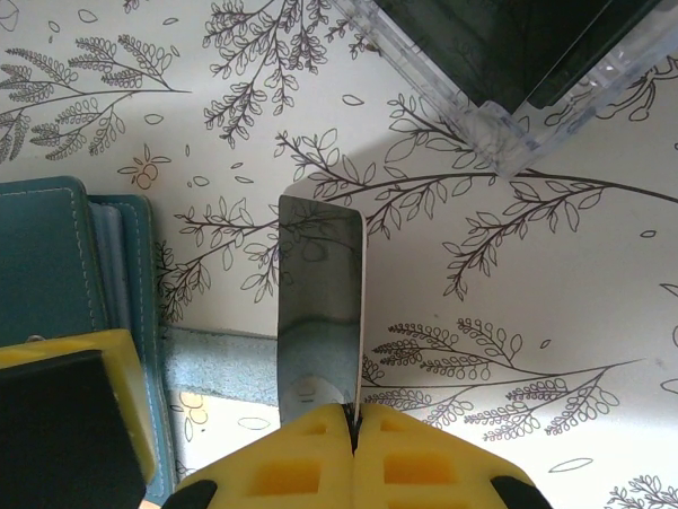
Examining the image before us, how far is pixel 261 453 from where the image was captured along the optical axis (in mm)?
71

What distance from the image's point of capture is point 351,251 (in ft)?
0.334

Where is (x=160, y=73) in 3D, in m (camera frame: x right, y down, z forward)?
(-0.052, -0.052, 0.128)

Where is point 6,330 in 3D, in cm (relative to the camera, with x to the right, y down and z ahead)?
(-10.4, 2.4, 13.8)

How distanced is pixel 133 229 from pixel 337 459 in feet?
0.313

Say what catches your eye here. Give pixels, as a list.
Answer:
- clear rack [480, 114]

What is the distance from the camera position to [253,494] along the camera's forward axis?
60 mm

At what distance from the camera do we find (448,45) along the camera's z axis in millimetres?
103

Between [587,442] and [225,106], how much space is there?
0.428ft

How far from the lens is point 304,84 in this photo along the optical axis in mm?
116

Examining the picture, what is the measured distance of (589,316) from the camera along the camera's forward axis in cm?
10.4

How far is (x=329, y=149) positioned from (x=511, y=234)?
0.051 m

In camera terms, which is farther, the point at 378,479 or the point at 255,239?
the point at 255,239

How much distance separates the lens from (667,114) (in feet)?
0.303

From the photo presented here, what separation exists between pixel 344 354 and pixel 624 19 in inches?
3.75

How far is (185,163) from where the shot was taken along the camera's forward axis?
130 millimetres

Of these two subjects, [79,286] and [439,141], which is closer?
[439,141]

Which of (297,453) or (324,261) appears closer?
(297,453)
